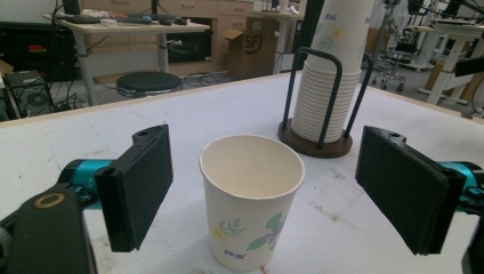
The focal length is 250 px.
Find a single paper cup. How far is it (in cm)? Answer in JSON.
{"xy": [251, 199], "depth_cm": 13.7}
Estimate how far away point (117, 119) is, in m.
0.38
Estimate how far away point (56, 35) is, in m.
1.85
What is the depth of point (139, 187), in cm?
7.4
